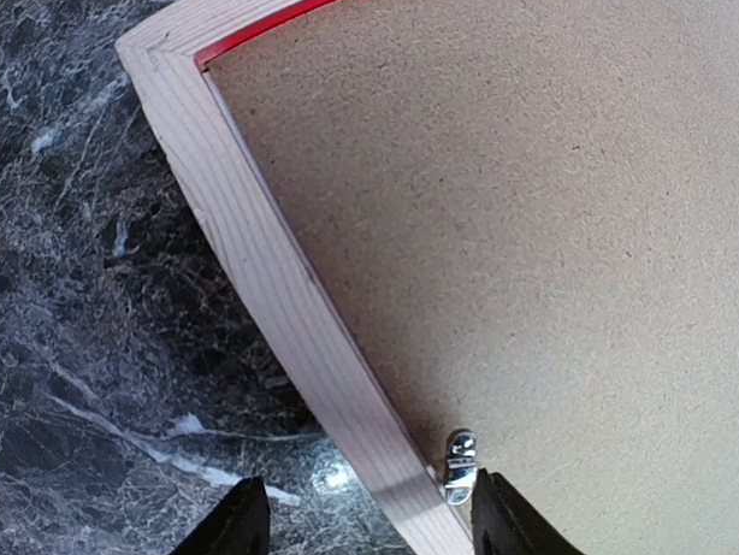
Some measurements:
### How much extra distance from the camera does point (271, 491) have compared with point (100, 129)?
Approx. 2cm

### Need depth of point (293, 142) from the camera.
Approx. 9cm

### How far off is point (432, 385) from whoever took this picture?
Approx. 10cm

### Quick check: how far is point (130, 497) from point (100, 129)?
Approx. 11cm

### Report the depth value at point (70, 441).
Approx. 10cm

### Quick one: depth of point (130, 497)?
Approx. 11cm

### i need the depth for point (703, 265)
Approx. 11cm

